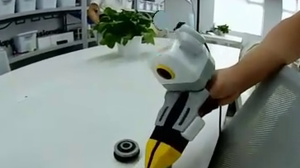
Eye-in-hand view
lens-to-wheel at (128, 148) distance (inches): 10.9
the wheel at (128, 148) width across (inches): 1.7
